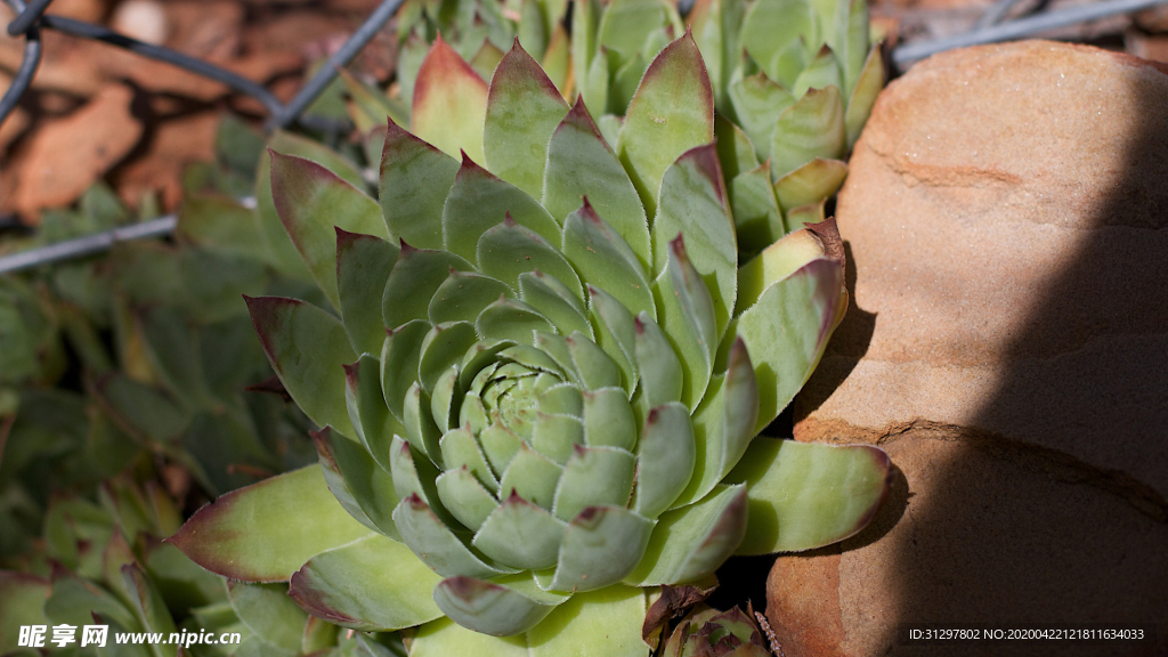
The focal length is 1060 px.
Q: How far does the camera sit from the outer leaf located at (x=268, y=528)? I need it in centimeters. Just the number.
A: 16.4
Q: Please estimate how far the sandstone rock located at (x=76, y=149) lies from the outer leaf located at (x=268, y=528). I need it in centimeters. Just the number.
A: 19.4
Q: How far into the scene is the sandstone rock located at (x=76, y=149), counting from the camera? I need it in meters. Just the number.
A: 0.308
